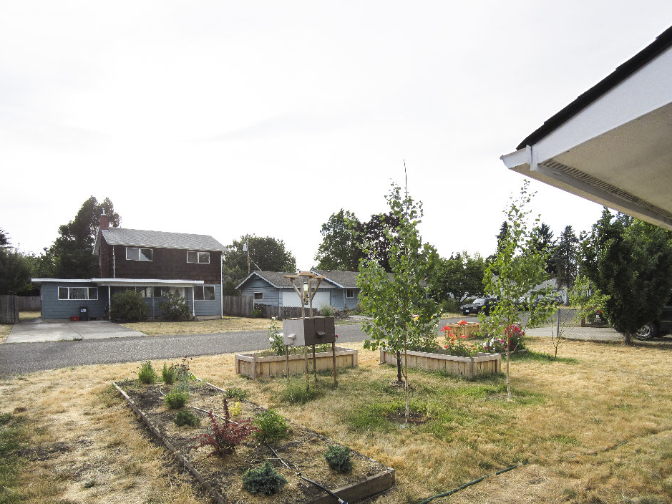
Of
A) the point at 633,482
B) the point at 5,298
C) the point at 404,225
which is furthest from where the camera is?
the point at 5,298

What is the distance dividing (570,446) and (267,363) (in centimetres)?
535

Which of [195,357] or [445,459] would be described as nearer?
[445,459]

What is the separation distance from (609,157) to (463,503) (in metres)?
2.98

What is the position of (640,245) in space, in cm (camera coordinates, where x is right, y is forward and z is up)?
(964, 1267, 21)

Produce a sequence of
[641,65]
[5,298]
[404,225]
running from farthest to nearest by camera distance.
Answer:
1. [5,298]
2. [404,225]
3. [641,65]

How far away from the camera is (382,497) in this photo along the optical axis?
344 centimetres

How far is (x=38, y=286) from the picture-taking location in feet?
114

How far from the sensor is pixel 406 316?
5.69 meters

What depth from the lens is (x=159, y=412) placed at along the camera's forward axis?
5629mm

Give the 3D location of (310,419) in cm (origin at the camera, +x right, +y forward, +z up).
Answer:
(-34, 539, -223)

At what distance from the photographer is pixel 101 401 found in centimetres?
659

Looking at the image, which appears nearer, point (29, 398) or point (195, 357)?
point (29, 398)

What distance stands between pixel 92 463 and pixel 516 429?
4821 millimetres

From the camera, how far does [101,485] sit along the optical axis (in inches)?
148

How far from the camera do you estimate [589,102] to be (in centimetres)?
264

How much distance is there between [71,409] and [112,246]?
74.0ft

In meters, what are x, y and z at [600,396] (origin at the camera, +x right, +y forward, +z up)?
(4.35, 6.58, -2.38)

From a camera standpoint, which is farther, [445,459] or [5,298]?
[5,298]

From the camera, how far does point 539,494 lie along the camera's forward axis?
343 cm

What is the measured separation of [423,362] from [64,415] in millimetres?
6534

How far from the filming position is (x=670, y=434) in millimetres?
4830

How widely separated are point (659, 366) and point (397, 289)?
7.81m
